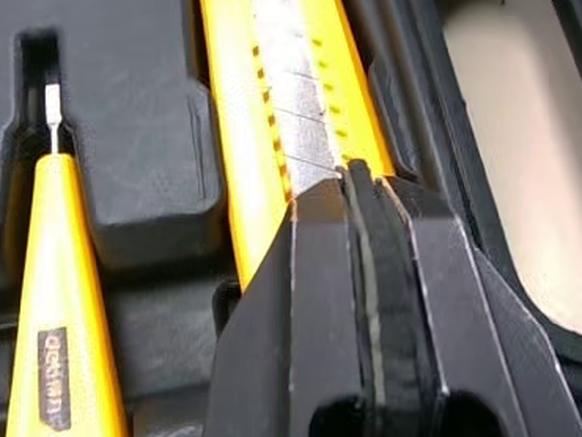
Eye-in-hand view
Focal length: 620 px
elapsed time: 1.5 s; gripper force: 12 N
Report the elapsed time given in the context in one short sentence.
The elapsed time is 1.5 s.
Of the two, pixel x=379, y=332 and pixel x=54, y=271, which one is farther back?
pixel x=54, y=271
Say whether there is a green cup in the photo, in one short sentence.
No, there is no green cup in the photo.
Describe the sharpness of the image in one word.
Soft
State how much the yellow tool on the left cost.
Can't tell from the photo.
